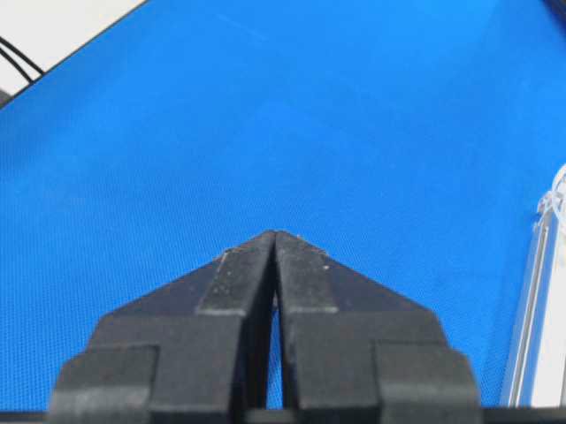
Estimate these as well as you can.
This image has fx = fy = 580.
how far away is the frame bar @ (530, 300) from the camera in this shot Approx. 0.276 m
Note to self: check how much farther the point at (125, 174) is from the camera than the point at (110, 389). Approx. 0.203 m
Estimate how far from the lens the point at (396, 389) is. Approx. 0.078 m
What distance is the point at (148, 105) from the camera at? Approx. 0.314 m
